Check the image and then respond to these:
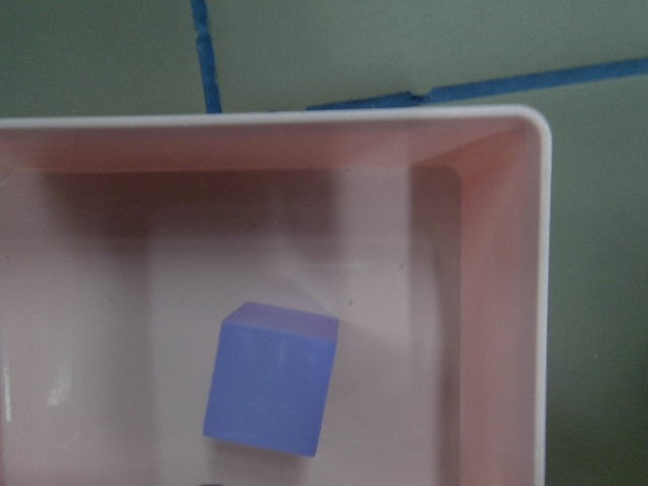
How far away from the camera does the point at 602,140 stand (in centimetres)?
29.3

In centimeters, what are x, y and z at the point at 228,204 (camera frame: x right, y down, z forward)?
(-6.2, -2.4, 30.0)

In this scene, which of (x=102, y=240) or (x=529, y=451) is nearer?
(x=529, y=451)

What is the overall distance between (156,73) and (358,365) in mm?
228

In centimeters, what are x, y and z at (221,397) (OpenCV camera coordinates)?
(-5.4, 8.1, 24.3)

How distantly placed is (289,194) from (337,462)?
17.6 centimetres

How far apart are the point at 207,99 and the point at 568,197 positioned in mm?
238

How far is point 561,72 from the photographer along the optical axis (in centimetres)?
29.3

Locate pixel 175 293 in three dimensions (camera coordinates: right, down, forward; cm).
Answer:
(-9.7, 3.3, 30.3)

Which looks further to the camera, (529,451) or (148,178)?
(148,178)

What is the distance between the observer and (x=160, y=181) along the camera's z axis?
30.1 cm

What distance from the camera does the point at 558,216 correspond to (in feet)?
0.97

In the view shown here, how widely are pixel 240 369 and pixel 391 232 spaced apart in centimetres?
12.5

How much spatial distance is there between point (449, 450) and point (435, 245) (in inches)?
5.20

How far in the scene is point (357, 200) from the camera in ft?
0.98

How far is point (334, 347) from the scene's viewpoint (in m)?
0.24

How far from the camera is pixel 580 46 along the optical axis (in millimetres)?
291

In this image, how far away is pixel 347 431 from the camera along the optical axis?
0.993 feet

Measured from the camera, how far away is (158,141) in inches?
8.87

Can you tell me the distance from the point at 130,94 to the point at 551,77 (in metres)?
0.27

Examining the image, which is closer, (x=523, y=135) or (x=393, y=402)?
(x=523, y=135)
